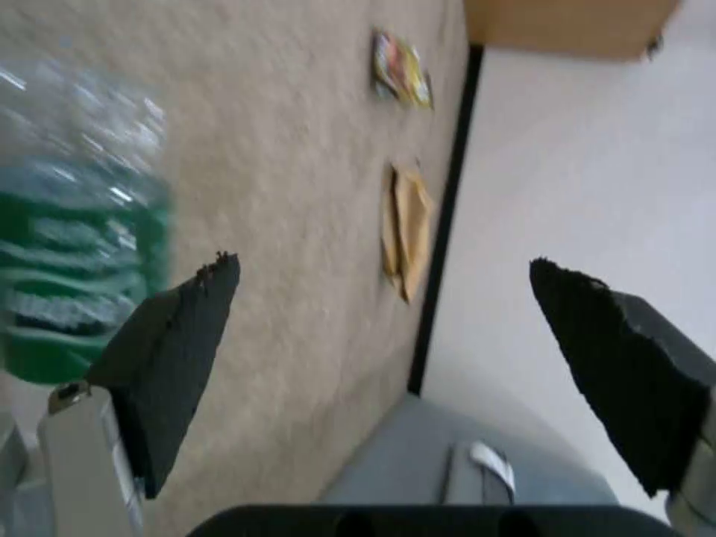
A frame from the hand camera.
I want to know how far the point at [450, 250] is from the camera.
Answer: 1133 mm
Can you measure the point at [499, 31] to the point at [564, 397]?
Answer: 800 mm
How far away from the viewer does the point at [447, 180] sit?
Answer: 1131 mm
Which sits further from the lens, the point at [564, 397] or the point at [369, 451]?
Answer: the point at [564, 397]
